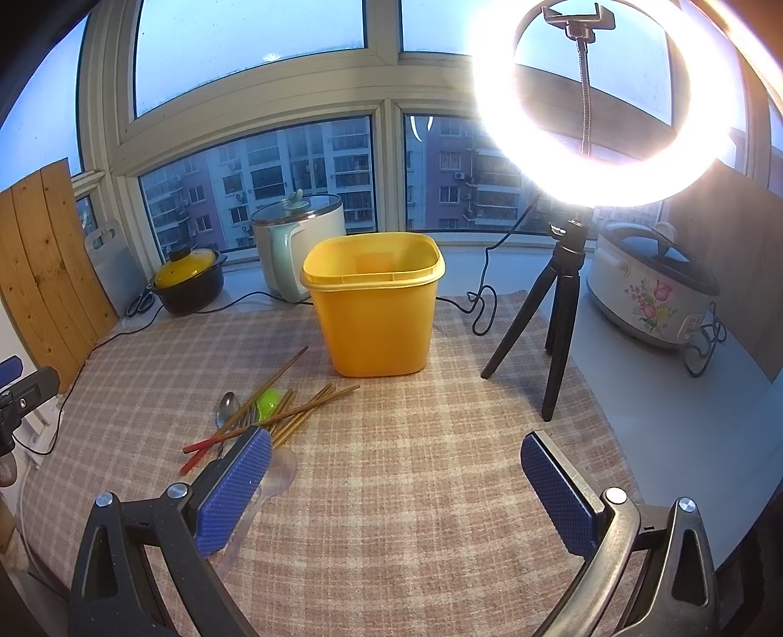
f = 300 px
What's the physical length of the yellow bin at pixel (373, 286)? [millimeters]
172 millimeters
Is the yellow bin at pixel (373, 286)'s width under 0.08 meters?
nope
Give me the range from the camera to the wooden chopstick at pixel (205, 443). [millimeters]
266 millimeters
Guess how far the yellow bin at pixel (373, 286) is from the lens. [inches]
10.4 inches
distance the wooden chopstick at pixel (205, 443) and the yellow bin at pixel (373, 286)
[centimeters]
24.5 centimeters
